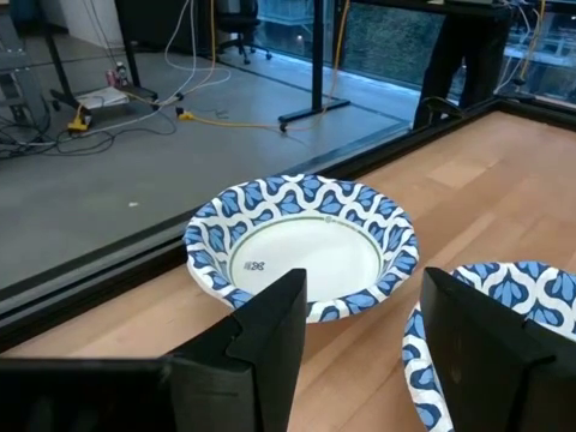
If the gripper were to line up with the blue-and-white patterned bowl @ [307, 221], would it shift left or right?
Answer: left
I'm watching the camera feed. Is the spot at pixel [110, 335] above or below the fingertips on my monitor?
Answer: below
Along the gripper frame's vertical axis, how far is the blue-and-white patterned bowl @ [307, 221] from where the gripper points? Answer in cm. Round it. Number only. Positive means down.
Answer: 7
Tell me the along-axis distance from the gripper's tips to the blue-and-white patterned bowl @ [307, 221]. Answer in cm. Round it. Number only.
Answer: 25
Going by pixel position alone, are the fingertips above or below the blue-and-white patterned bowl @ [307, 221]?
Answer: below
